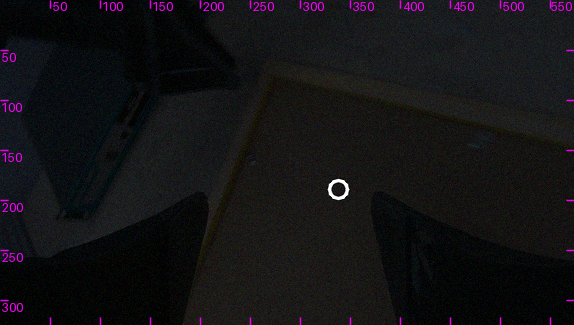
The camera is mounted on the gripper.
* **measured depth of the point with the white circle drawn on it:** 25.2 cm.
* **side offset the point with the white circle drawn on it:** Right by 4.1 cm.
